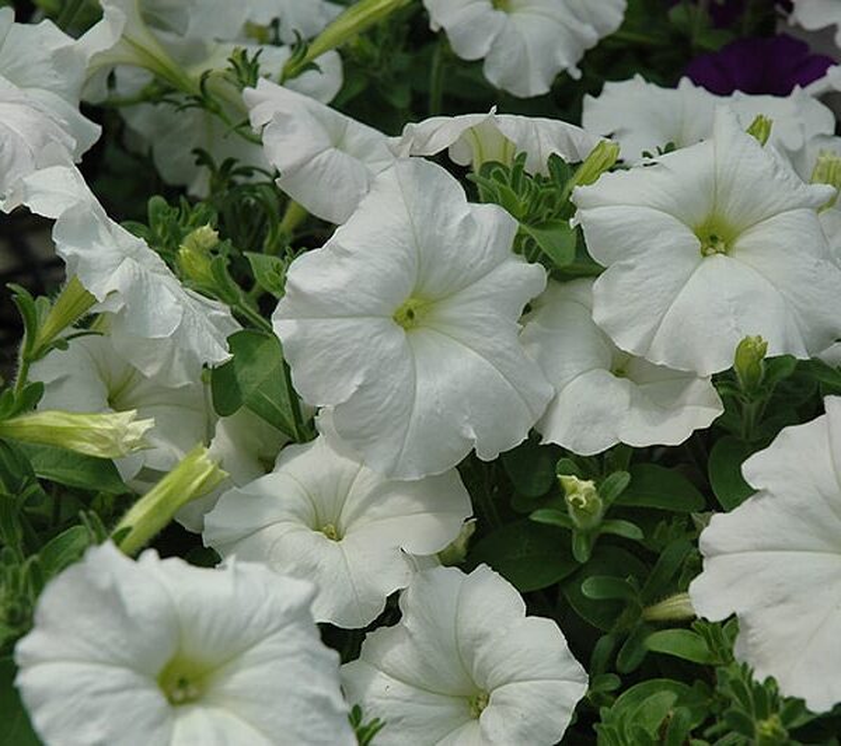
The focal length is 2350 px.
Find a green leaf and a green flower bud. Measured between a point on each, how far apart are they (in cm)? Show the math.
Green leaf: at (526, 554), depth: about 61.0 cm
Green flower bud: at (167, 499), depth: about 55.7 cm
Difference across the image: about 8.9 cm
Depth difference = 61.0 - 55.7 = 5.3 cm
Distance = sqrt(difference across the image^2 + depth difference^2) = sqrt(8.9^2 + 5.3^2) = 10.4 cm
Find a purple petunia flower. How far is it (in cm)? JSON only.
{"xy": [759, 66], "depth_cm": 82.5}
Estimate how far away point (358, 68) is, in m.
0.806
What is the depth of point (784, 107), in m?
0.738
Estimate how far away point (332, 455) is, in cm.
61.1
